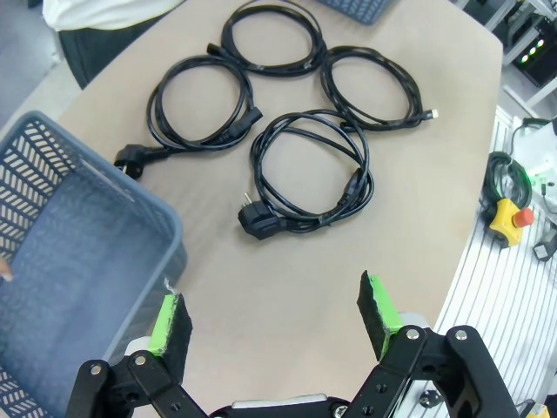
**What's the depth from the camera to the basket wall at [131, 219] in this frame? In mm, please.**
I'd say 347 millimeters.

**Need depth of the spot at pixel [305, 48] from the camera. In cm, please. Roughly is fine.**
Estimated at 46 centimeters.

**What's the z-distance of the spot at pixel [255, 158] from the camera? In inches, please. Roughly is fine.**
The camera is 15 inches from the spot at pixel [255, 158].

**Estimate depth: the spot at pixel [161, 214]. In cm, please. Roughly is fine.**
25 centimeters, roughly.

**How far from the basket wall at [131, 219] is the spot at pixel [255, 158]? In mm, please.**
Close to 168 millimeters.

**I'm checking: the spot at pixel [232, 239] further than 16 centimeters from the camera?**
Yes.

